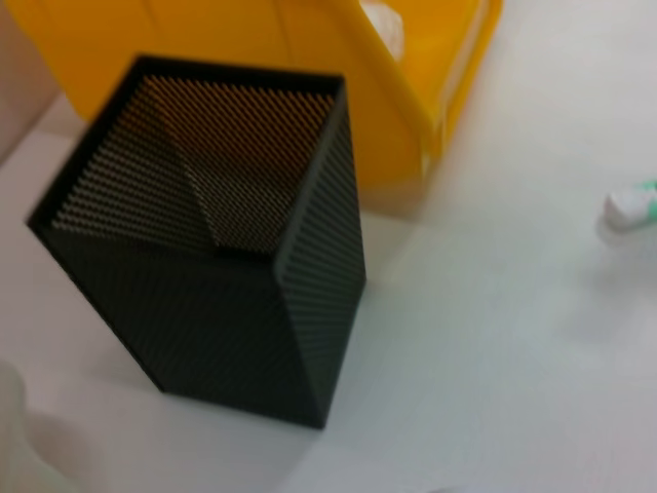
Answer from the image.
Question: Estimate the camera's range to the pen holder at (222, 247). Use cm.
Answer: ~27.4 cm

Question: Estimate the camera's range to the spot at pixel (375, 332). Use cm.
Answer: ~25.8 cm

Question: Estimate the camera's range to the spot at pixel (264, 42). Use cm.
Answer: ~24.4 cm

Question: Estimate the camera's range to the spot at pixel (578, 88). Use cm.
Answer: ~32.7 cm

Question: Estimate the camera's range to the spot at pixel (632, 354). Use cm.
Answer: ~24.0 cm

